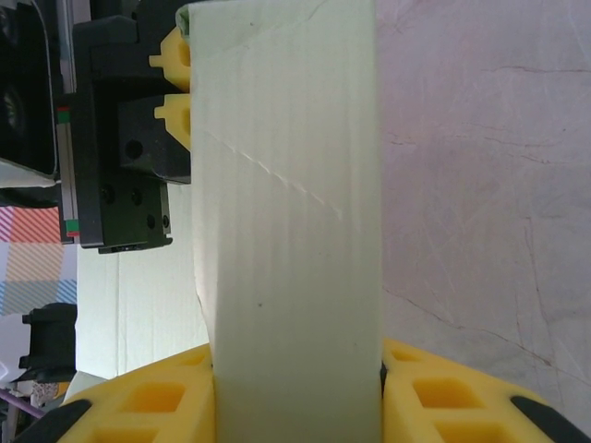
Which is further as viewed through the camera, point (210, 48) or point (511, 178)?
point (511, 178)

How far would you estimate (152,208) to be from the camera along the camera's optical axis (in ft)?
0.449

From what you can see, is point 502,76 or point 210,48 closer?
point 210,48

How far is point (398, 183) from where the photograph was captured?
0.668ft

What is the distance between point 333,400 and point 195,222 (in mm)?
44

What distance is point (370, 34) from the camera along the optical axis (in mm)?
73

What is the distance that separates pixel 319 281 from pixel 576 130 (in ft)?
0.446

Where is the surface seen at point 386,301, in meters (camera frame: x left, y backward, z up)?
(-0.054, -0.204, -0.044)

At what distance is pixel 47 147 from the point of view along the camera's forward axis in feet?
0.348

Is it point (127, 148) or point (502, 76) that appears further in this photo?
point (502, 76)

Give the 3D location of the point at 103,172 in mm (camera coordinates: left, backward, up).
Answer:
(57, -109, 15)

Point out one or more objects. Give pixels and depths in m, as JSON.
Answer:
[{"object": "paper box", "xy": [287, 232], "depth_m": 0.072}]

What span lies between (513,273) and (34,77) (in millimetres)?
185

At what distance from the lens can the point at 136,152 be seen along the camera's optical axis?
0.369ft

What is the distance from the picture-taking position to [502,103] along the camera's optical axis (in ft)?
0.535

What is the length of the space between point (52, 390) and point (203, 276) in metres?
0.491

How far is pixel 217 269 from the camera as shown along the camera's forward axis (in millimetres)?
72

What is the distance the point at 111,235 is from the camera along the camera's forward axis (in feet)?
0.368
